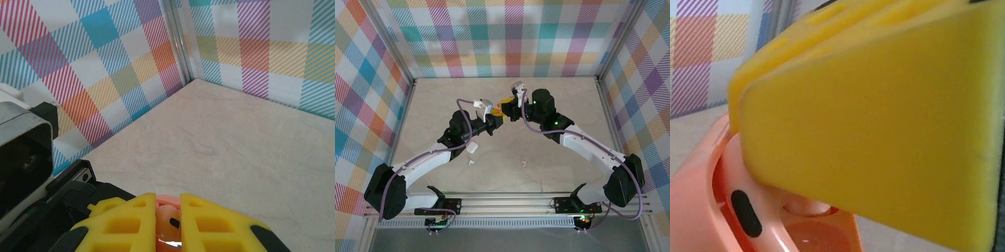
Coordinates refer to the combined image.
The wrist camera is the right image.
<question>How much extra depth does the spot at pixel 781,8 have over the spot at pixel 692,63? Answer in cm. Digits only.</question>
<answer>12.0</answer>
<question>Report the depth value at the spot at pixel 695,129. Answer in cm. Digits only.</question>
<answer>63.8</answer>
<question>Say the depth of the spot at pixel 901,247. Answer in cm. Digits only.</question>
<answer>52.6</answer>
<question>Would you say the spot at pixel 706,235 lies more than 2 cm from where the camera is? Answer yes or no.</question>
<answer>yes</answer>
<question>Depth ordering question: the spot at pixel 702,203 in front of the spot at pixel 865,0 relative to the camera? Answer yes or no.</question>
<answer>yes</answer>
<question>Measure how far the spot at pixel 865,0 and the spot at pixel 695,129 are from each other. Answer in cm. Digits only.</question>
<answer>61.4</answer>
